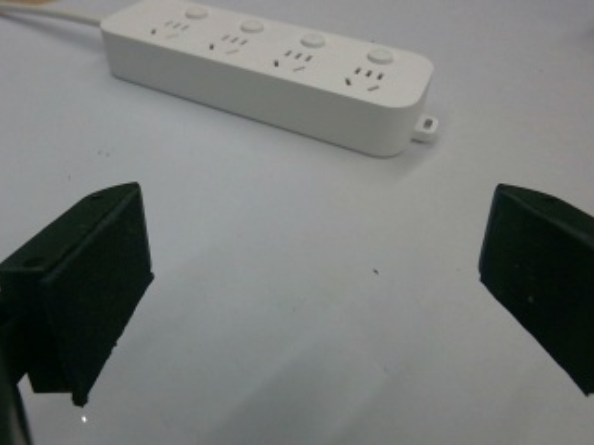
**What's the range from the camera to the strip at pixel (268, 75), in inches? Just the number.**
8.5

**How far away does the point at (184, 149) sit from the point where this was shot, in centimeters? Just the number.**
21.9

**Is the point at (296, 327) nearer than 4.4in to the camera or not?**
No

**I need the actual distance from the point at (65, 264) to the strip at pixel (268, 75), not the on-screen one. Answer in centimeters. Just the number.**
17.4

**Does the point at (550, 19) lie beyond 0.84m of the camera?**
No

